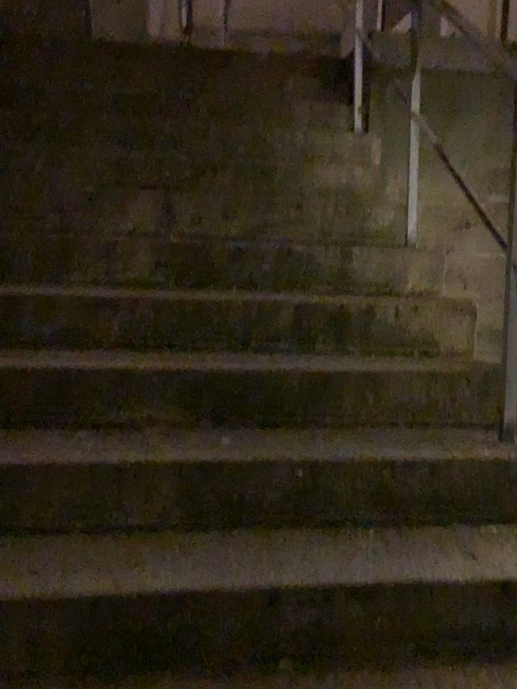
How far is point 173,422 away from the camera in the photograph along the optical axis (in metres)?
2.16

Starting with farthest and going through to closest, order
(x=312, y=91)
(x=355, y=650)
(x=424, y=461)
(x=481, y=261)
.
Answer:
(x=312, y=91), (x=481, y=261), (x=424, y=461), (x=355, y=650)

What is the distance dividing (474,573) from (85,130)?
2796mm

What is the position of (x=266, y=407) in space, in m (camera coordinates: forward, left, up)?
(2.26, -0.02, -0.17)

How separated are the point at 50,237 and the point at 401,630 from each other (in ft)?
6.12

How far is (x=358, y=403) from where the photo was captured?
2.32m

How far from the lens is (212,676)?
1.57 metres

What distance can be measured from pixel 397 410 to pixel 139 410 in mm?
727

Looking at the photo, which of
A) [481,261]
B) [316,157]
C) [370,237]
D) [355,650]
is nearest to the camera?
[355,650]

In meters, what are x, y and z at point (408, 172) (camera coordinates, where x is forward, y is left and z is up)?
(3.01, -0.56, 0.63)

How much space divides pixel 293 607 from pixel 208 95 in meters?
3.21

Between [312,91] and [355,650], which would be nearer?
[355,650]

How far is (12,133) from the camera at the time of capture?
11.9ft

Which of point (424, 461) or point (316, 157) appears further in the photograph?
point (316, 157)

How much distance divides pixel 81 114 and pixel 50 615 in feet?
9.33

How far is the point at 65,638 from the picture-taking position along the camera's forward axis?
1.57 m

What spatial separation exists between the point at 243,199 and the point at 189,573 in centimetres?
192

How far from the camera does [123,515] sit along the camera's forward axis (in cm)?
185

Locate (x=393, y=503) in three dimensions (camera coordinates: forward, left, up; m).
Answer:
(1.94, -0.32, -0.38)

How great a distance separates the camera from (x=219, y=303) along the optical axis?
265 cm

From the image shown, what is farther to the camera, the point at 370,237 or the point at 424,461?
the point at 370,237

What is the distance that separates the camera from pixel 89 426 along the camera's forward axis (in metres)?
2.13

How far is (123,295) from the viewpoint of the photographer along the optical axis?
2.62 m
